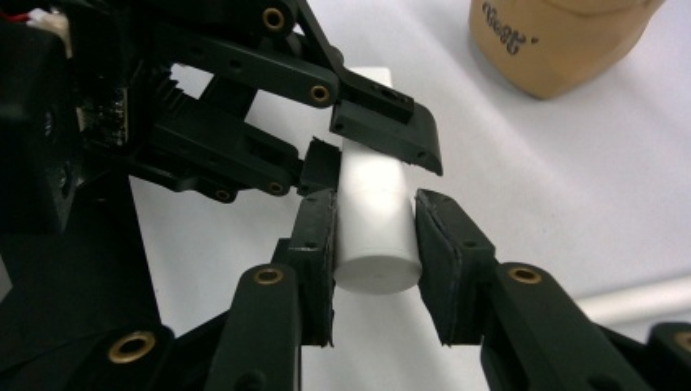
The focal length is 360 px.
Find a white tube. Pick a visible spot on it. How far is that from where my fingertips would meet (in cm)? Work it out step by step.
Where the fingertips would meet: pixel (372, 215), depth ≈ 11.2 cm
White tube: pixel (377, 258), depth ≈ 7.6 cm
Forward = object depth - fingertip depth = 7.6 - 11.2 = -3.6 cm
Right of the fingertips ≈ -0.2 cm
Down from the fingertips ≈ 0.7 cm
Straight-line distance = sqrt(forward^2 + right^2 + down^2) = sqrt((-3.6)^2 + (-0.2)^2 + 0.7^2) = 3.7 cm
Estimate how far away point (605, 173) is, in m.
0.17
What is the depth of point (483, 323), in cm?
7.0
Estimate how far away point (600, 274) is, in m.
0.16
